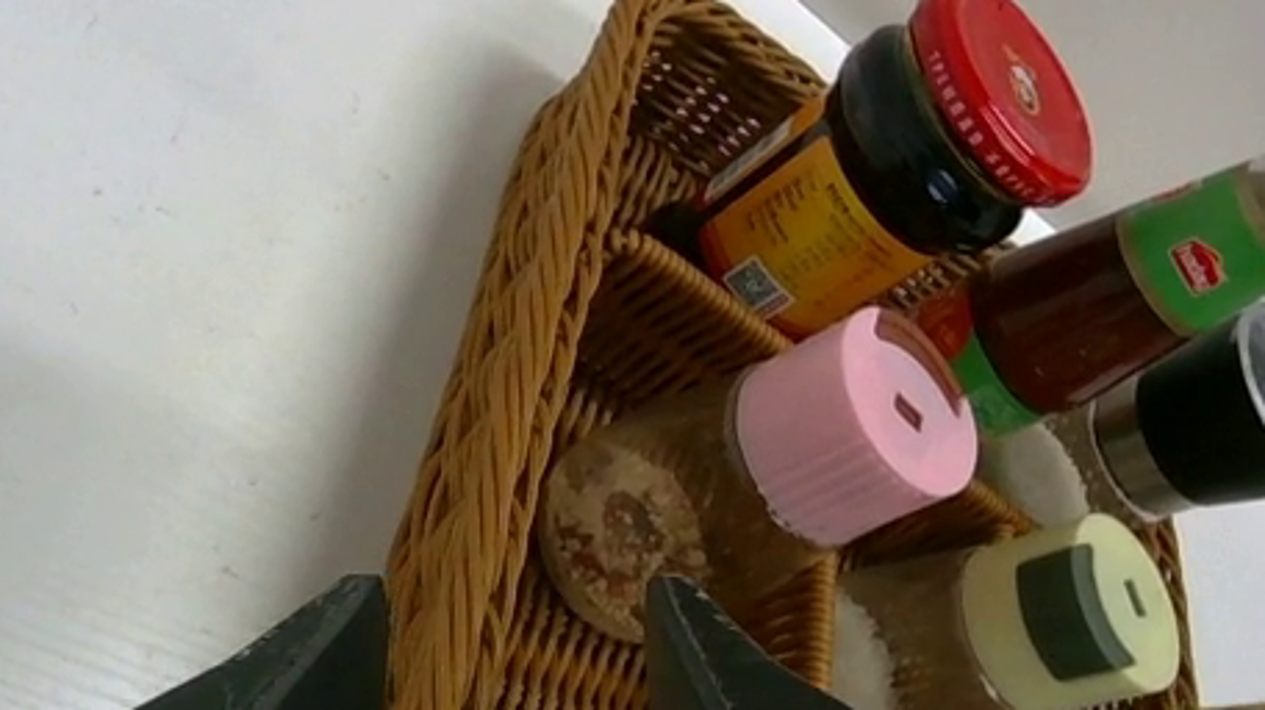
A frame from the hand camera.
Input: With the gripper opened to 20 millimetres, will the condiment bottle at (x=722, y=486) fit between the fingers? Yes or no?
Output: no
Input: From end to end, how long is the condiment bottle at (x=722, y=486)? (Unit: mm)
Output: 114
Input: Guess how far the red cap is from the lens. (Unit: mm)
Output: 267
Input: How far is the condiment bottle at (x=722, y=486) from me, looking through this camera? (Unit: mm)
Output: 257
